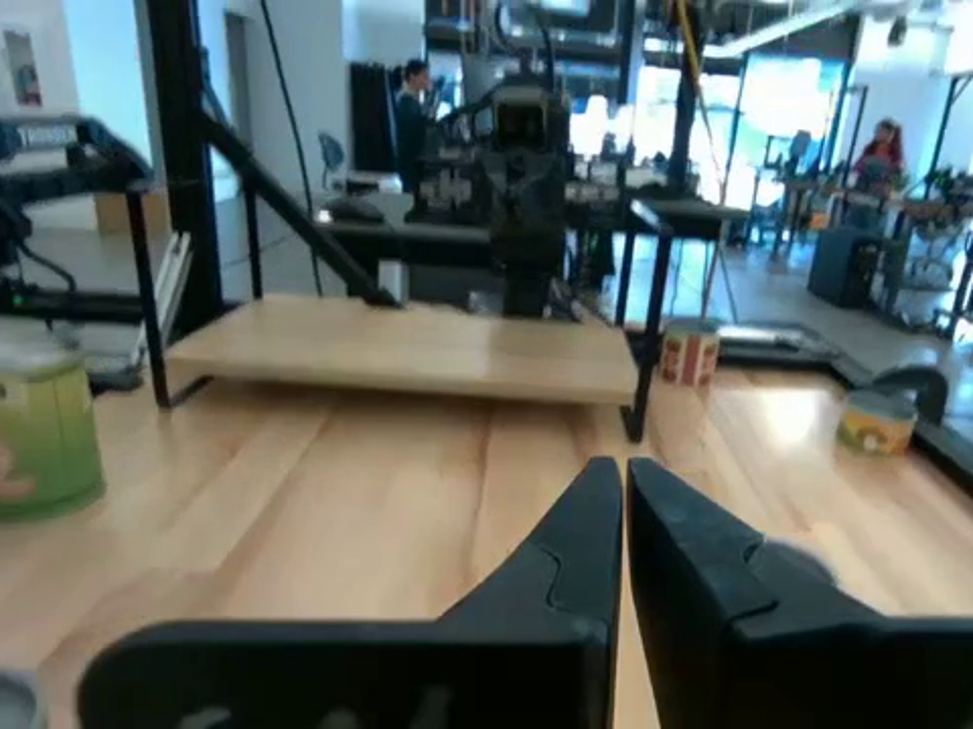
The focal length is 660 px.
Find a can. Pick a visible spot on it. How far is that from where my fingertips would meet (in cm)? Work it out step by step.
Where the fingertips would meet: at (628, 482), depth ≈ 10.9 cm
Can: at (15, 383), depth ≈ 36.1 cm
Ahead = object depth − fingertip depth = 36.1 − 10.9 = 25.2 cm
Right of the fingertips ≈ -31.3 cm
Down from the fingertips ≈ -1.1 cm
Distance = √(ahead² + right² + down²) = √(25.2² + (-31.3)² + (-1.1)²) = 40.2 cm
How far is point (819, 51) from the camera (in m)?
4.478
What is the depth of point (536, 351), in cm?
63.0
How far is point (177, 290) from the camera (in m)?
0.687
